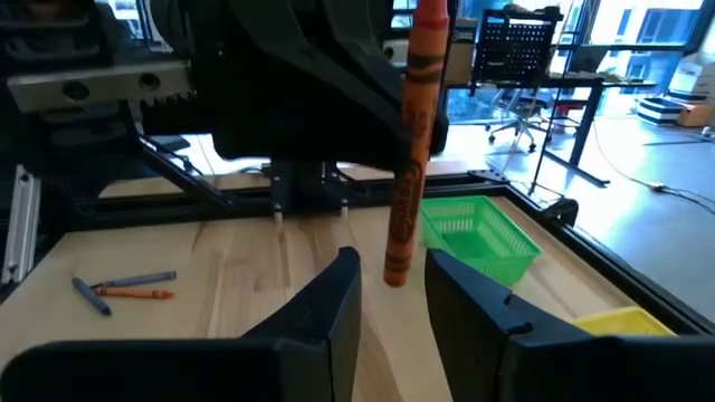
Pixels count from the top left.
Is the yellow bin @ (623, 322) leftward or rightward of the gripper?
right

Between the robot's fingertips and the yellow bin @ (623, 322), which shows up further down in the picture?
the yellow bin @ (623, 322)

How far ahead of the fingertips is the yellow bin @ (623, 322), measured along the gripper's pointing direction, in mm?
188 mm

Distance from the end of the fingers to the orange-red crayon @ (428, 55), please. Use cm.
5.8 cm

